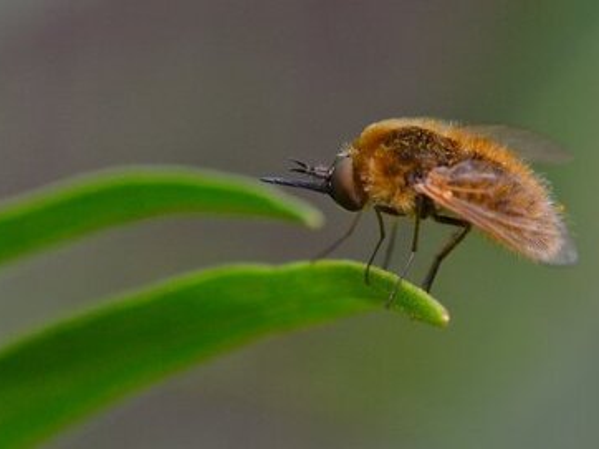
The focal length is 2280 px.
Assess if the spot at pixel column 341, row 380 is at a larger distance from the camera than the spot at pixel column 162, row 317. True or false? True.
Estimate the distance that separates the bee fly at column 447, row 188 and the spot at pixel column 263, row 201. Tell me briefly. 2.2 cm or so.
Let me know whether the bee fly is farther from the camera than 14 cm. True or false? False.
